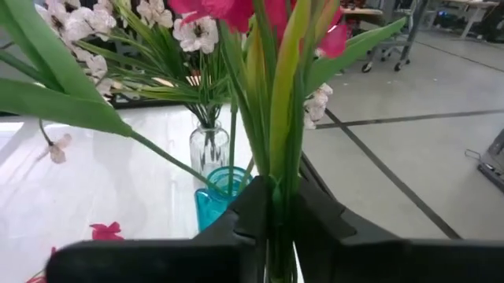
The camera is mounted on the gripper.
vertical gripper-frame offset to the leaf at (27,99), in cm?
3.4 up

How far does the arm still need to advance before the fingertips are even with the leaf at (27,99), in cm? Leave out the unit.
1.7

How far left or right of the fingertips is the leaf at (27,99), in cm?
11.2 left

